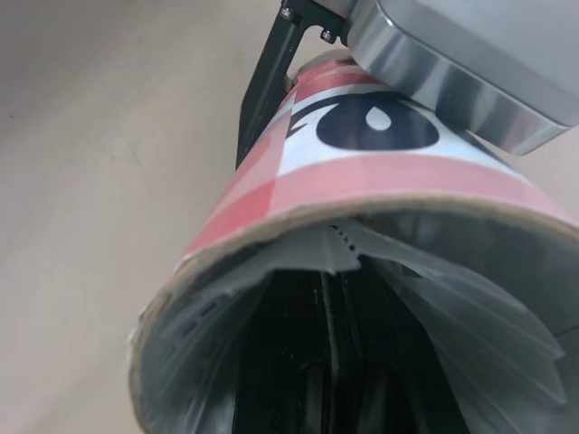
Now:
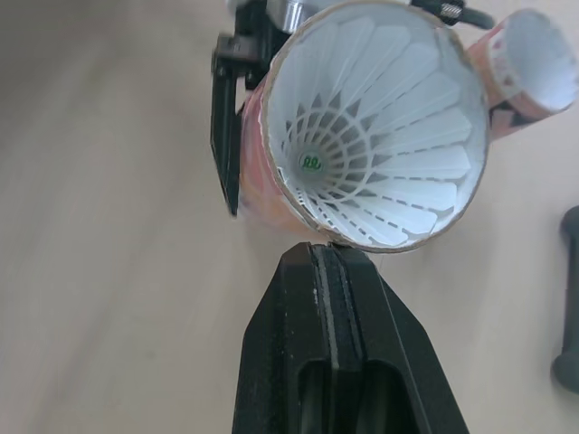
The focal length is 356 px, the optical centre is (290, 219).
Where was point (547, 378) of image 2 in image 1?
out of view
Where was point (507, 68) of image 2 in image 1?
out of view
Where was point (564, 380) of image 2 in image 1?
out of view
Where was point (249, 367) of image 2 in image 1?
on the gripper
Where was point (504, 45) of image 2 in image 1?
out of view
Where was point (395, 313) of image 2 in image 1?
on the gripper
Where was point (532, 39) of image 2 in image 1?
out of view
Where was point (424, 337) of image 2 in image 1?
on the gripper
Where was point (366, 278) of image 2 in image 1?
on the gripper
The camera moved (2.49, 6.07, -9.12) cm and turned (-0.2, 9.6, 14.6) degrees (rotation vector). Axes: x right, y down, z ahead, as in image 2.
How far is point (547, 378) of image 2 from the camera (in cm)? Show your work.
Same point in image 1: out of view, so can't triangulate
Estimated depth: about 34.8 cm
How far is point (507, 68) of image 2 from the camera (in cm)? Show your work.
Same point in image 1: out of view, so can't triangulate
Estimated depth: about 19.2 cm
